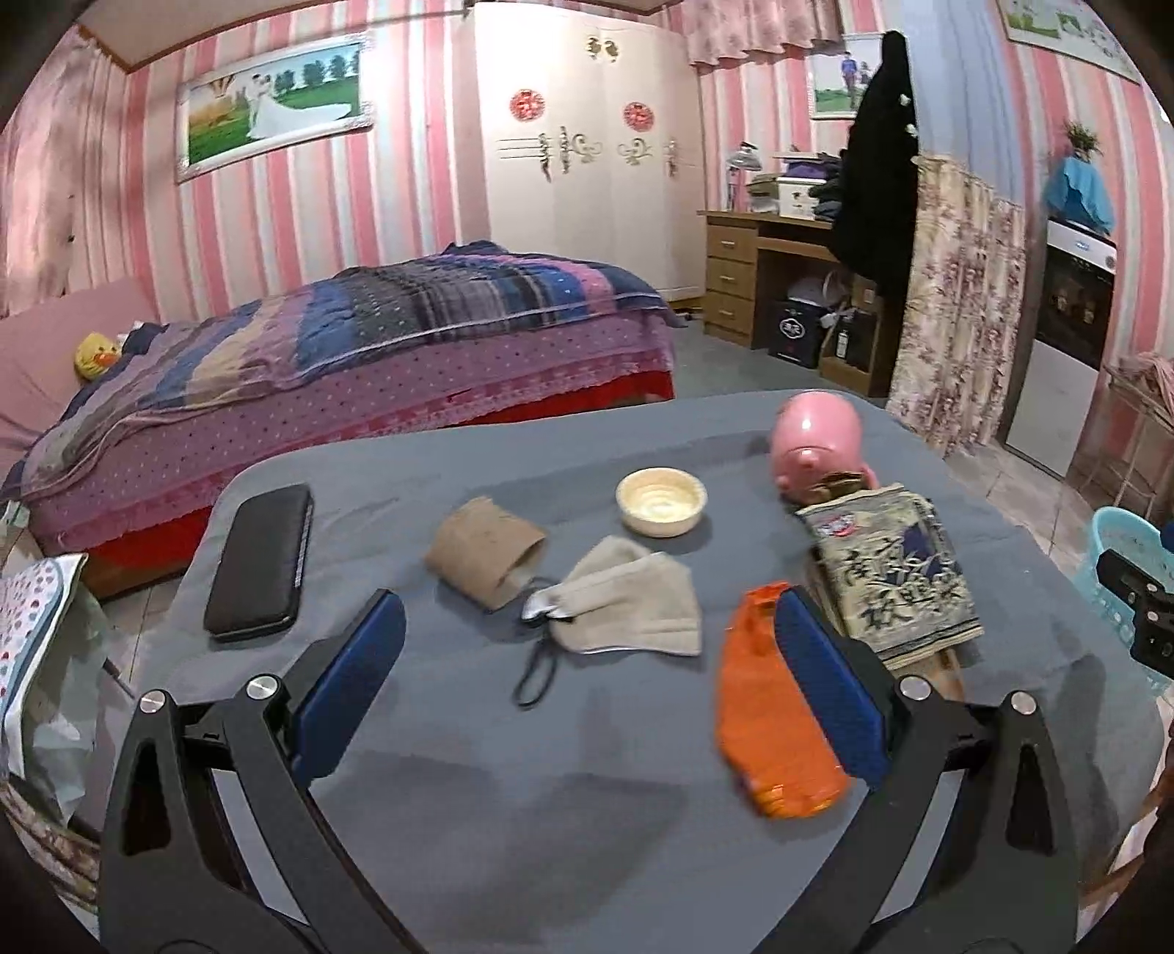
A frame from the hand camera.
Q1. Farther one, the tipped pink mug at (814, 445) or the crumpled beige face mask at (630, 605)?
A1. the tipped pink mug

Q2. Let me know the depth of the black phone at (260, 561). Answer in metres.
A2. 0.264m

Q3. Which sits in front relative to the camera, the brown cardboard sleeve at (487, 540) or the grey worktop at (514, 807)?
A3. the grey worktop

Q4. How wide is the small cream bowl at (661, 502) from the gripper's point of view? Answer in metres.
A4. 0.063m

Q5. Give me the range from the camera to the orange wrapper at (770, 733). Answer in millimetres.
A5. 173mm

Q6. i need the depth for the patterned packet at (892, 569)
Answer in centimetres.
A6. 21.5cm

